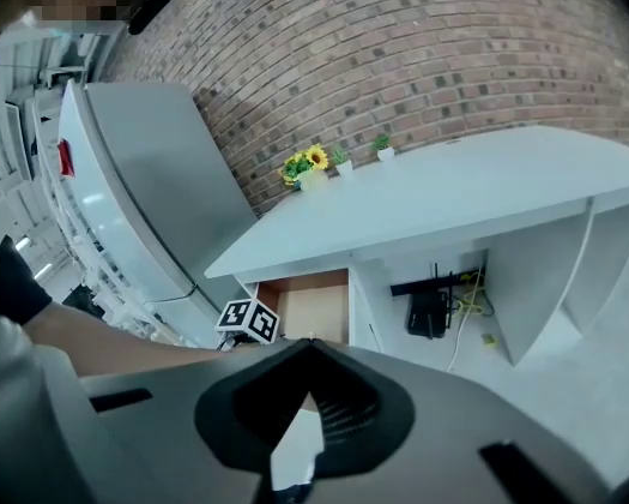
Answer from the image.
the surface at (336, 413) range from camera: 2.9 inches
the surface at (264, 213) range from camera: 37.6 inches
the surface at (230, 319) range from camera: 10.6 inches
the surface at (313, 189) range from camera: 27.5 inches
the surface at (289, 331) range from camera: 19.7 inches
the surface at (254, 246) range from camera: 16.2 inches
